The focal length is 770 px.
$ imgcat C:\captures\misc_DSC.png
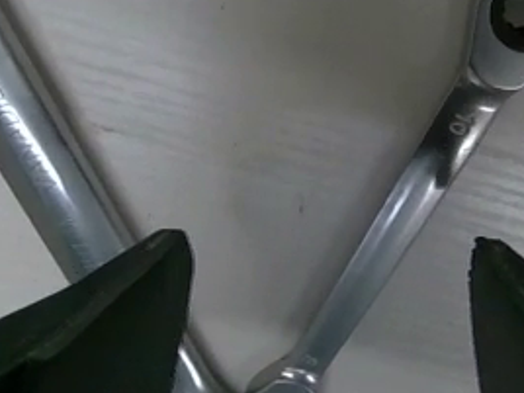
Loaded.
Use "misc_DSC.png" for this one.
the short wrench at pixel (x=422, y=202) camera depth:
16.3 centimetres.
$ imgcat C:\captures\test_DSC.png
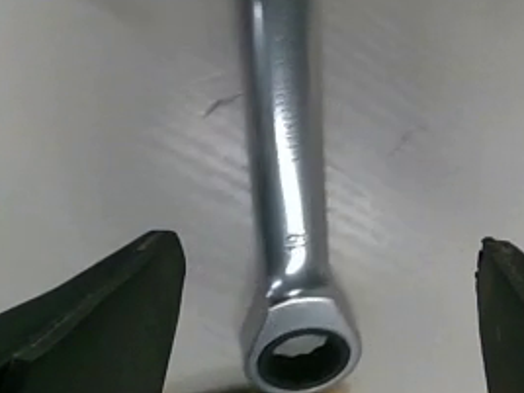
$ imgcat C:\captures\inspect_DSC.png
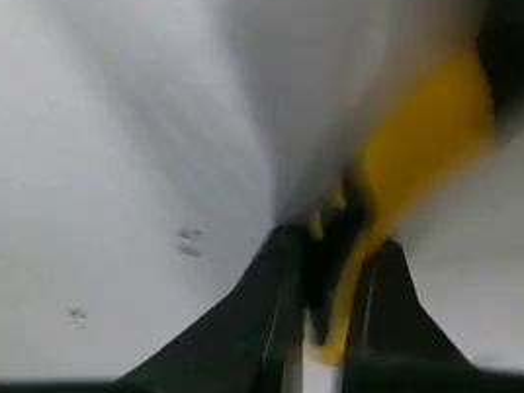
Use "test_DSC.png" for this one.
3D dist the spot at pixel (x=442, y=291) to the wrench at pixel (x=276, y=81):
9.8 centimetres.
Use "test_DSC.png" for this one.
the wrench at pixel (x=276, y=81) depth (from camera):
18.0 centimetres.
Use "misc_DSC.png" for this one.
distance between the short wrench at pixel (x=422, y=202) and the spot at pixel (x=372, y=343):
4.4 centimetres.
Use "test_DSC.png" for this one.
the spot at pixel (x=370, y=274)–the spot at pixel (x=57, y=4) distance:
11.7 centimetres.
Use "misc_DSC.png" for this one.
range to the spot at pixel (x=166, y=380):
13.6 centimetres.
